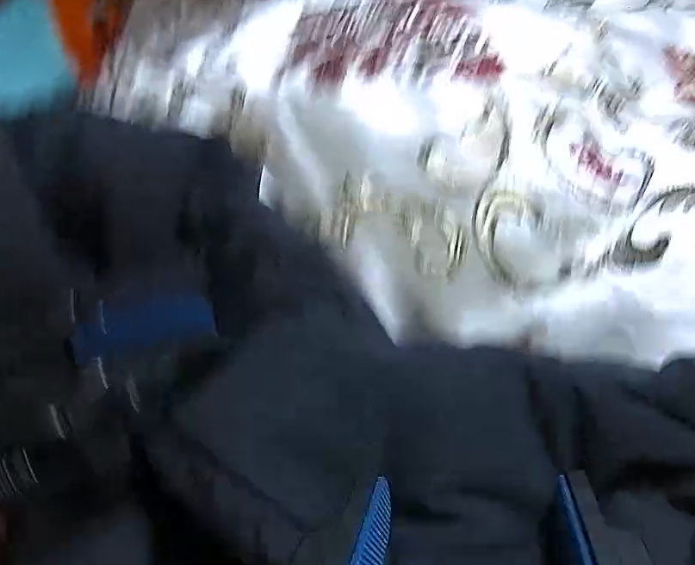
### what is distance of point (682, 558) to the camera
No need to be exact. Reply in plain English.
Point (682, 558) has a depth from the camera of 9 cm.

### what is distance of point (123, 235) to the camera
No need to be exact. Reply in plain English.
Point (123, 235) has a depth from the camera of 23 cm.

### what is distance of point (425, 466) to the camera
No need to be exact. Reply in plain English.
Point (425, 466) has a depth from the camera of 12 cm.

